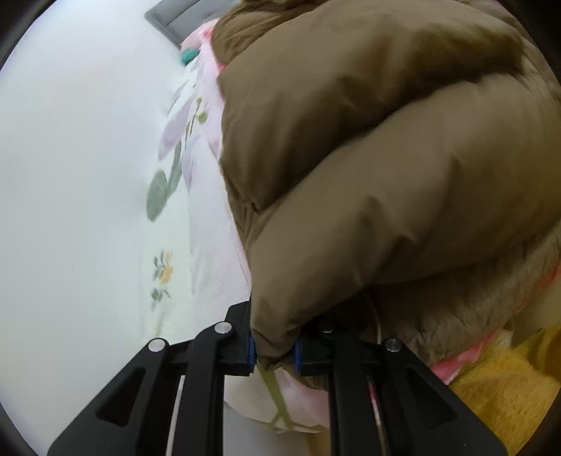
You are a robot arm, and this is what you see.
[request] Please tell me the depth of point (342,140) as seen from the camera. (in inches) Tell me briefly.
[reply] Estimated at 3 inches.
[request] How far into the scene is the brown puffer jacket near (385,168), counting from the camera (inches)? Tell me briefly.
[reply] Its depth is about 2 inches.
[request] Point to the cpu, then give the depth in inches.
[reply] I'd need a view that shows the cpu, and this one doesn't.
